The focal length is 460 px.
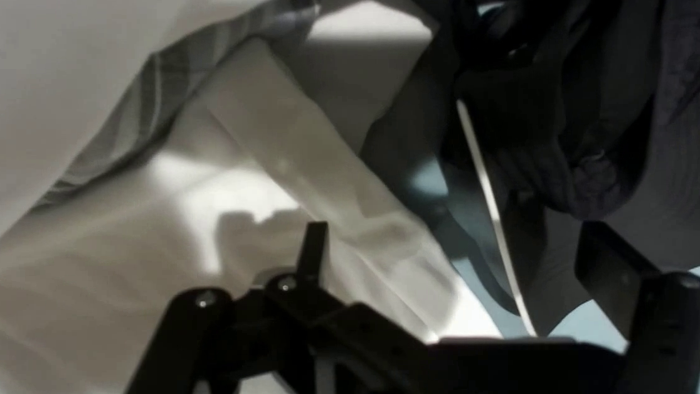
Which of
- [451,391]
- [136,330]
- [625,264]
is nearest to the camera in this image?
[451,391]

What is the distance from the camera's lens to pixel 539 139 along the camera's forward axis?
162mm

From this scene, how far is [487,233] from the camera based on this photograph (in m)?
0.23

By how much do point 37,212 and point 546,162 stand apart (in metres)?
0.19

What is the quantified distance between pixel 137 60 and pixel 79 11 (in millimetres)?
17

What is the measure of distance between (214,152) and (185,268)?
0.07 m

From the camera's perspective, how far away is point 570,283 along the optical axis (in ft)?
0.77

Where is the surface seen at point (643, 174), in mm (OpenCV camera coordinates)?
(136, -10, 208)

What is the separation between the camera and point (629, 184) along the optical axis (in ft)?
0.70

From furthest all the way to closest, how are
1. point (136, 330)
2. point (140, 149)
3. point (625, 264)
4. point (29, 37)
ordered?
point (136, 330) → point (140, 149) → point (625, 264) → point (29, 37)

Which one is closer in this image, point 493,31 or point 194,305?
point 194,305

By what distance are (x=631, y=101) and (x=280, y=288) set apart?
165mm

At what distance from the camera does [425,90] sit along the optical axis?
208mm

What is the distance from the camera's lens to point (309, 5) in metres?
0.16

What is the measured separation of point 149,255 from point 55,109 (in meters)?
0.12

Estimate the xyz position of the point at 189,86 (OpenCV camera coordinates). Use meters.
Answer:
(-0.052, -0.036, 0.151)

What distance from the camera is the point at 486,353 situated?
0.302 feet

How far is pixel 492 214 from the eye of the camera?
17.6 cm

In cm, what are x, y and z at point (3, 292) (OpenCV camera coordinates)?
(-15.6, 4.3, 21.6)

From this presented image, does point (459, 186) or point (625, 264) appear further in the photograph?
point (459, 186)

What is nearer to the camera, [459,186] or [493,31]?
[493,31]

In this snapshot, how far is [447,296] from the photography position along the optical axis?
0.23 meters
